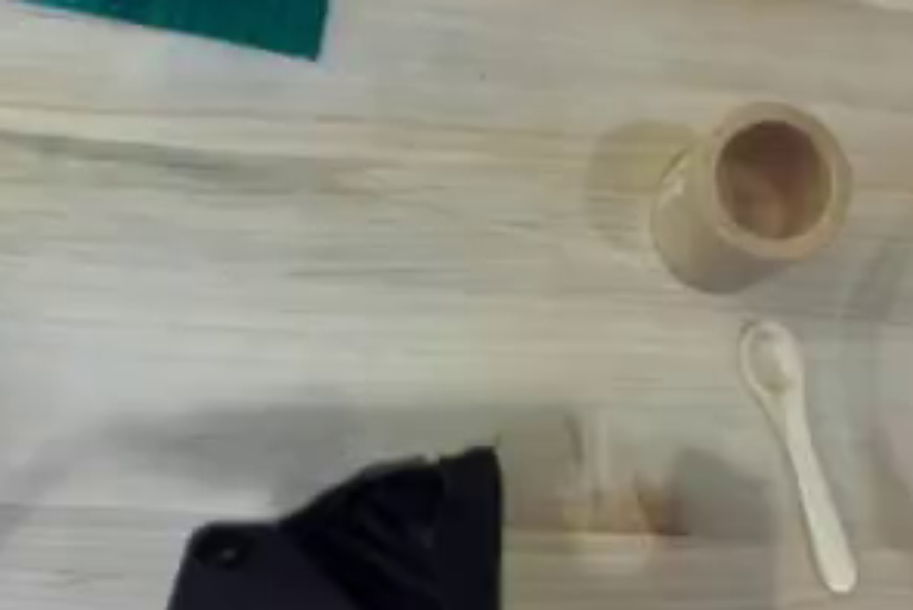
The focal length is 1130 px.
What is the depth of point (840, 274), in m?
0.463
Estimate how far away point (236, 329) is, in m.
0.422
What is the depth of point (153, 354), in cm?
41.7
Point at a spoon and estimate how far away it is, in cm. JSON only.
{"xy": [772, 354], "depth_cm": 45.2}
